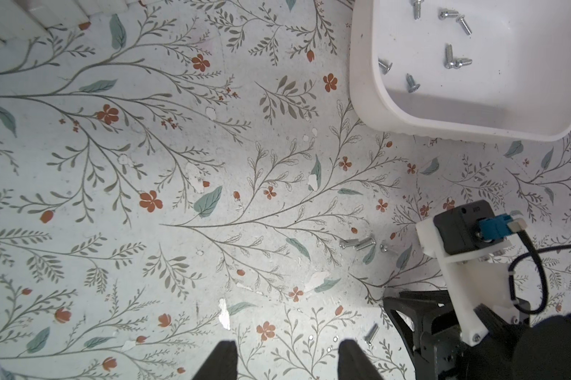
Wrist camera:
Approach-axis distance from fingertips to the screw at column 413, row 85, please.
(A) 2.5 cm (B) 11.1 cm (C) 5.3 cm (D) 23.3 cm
D
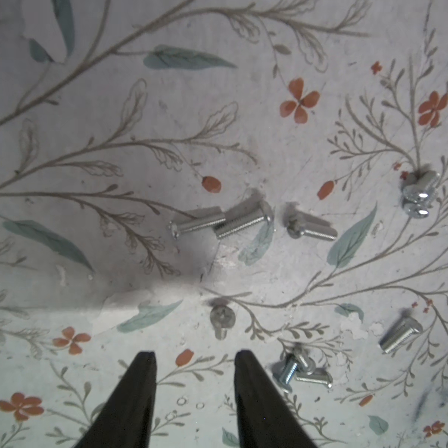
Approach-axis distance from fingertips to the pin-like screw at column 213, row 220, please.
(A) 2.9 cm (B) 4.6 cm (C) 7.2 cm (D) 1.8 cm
A
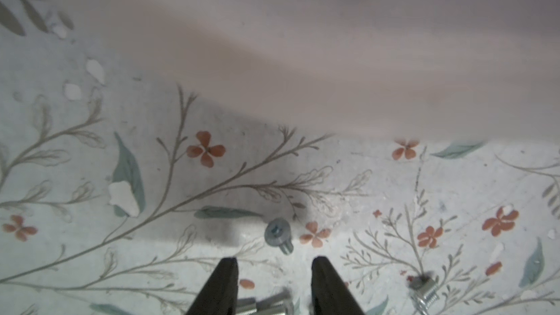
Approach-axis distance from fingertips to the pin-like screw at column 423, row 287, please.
1.0 cm
